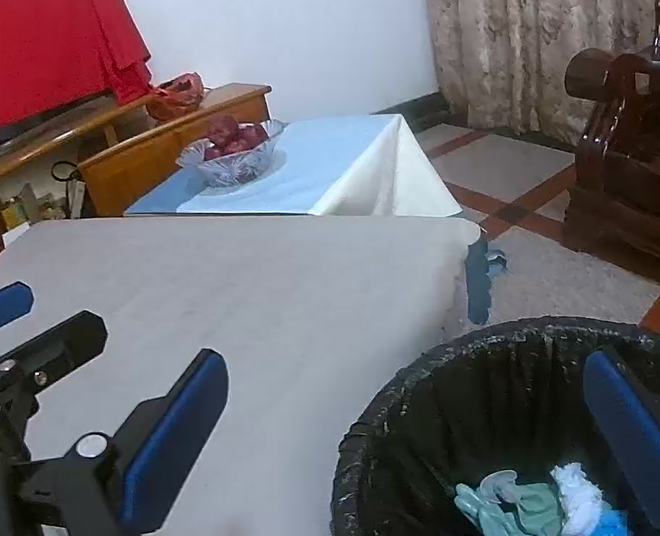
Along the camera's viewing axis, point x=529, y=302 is 1.2 m out.
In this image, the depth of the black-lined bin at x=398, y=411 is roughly 0.4 m.
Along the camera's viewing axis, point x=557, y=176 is 1.7 m out.
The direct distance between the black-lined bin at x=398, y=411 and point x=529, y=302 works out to 0.9 m.
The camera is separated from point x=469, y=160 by 2.1 m.
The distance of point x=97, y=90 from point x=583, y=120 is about 2.1 m.
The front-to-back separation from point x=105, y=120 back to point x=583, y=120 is 0.4 m.
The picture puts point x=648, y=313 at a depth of 1.0 m.
